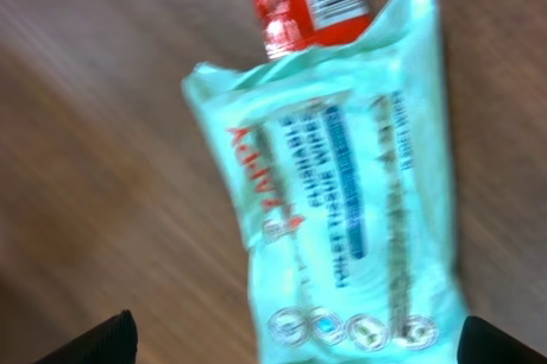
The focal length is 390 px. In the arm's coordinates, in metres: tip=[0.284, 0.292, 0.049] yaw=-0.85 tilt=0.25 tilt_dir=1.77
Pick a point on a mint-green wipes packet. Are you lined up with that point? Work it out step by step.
Mint-green wipes packet: at (326, 129)
Where the gripper would land: (317, 275)
Gap right in the image ~ 0.001 m
Gap up in the image ~ 0.046 m
Image right, in the arm's axes = (cos(yaw), sin(yaw)) = (cos(-0.85), sin(-0.85)) = (0.660, -0.751)
Image up, in the arm's axes = (-sin(yaw), cos(yaw)) = (0.751, 0.660)
Move = gap right * image right + gap up * image up = 0.001 * (0.660, -0.751) + 0.046 * (0.751, 0.660) = (0.035, 0.030) m
Goal = tip + move = (0.284, 0.292) + (0.035, 0.030) = (0.319, 0.322) m
Length of the move = sqrt(0.035**2 + 0.030**2) = 0.046 m
Lined up (within 0.02 m)? 0.046 >= 0.02, so no
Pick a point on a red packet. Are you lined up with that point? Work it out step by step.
Red packet: at (313, 10)
Where the gripper would land: (317, 275)
Gap right in the image ~ -0.007 m
Gap up in the image ~ 0.080 m
Image right, in the arm's axes = (cos(yaw), sin(yaw)) = (cos(-0.85), sin(-0.85)) = (0.660, -0.751)
Image up, in the arm's axes = (-sin(yaw), cos(yaw)) = (0.751, 0.660)
Move = gap right * image right + gap up * image up = -0.007 * (0.660, -0.751) + 0.080 * (0.751, 0.660) = (0.055, 0.058) m
Goal = tip + move = (0.284, 0.292) + (0.055, 0.058) = (0.339, 0.350) m
Length of the move = sqrt(0.055**2 + 0.058**2) = 0.080 m
Lined up (within 0.02 m)? 0.080 >= 0.02, so no
